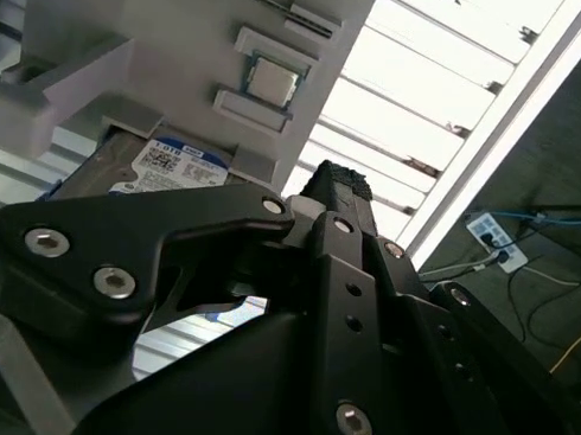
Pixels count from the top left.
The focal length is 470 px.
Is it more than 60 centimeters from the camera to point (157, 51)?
no
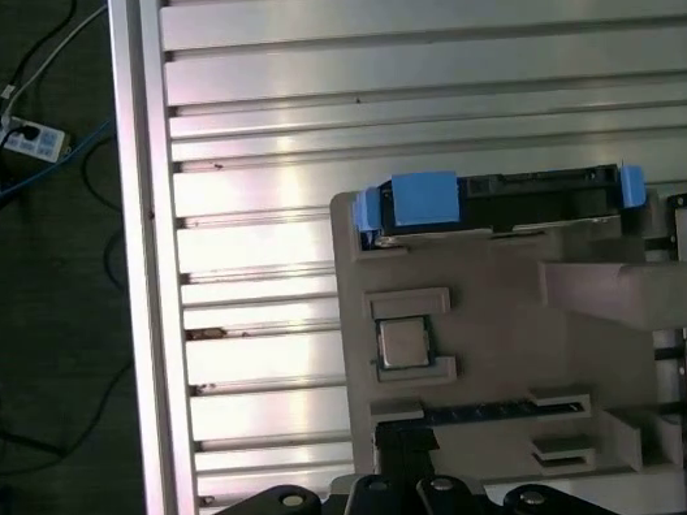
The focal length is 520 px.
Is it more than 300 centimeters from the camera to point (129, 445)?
no
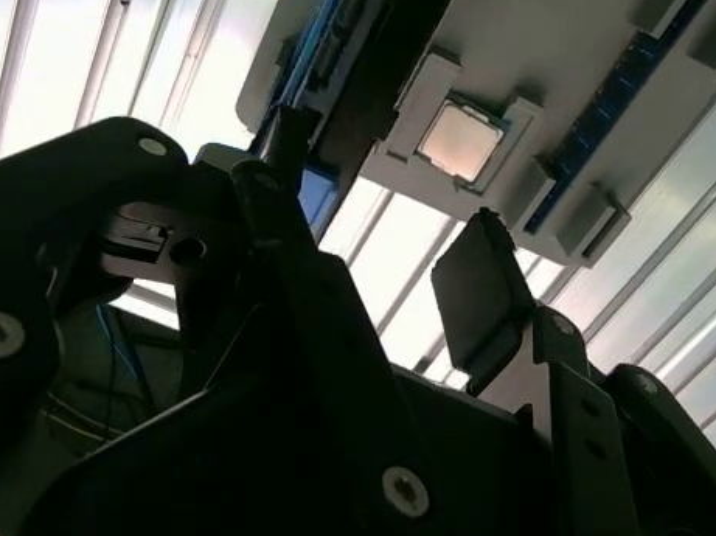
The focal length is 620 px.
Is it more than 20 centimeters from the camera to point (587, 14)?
yes
